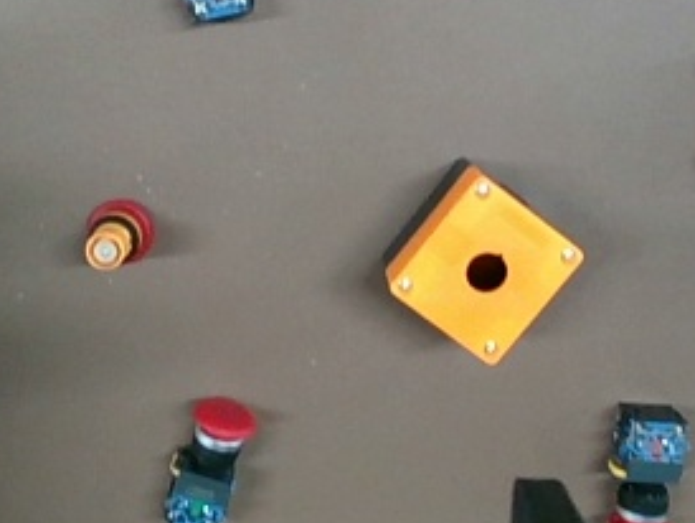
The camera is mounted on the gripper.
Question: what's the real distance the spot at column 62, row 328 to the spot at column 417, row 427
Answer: 8.7 inches

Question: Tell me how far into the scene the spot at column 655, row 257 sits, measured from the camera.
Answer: 23.0 inches

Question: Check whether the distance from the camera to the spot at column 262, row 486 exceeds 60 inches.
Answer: No

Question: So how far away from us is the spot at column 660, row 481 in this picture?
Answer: 23.5 inches

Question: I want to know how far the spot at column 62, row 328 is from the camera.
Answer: 22.9 inches

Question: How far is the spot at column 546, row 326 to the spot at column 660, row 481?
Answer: 4.4 inches

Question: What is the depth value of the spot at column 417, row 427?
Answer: 24.0 inches

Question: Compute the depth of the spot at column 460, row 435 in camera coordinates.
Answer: 24.1 inches

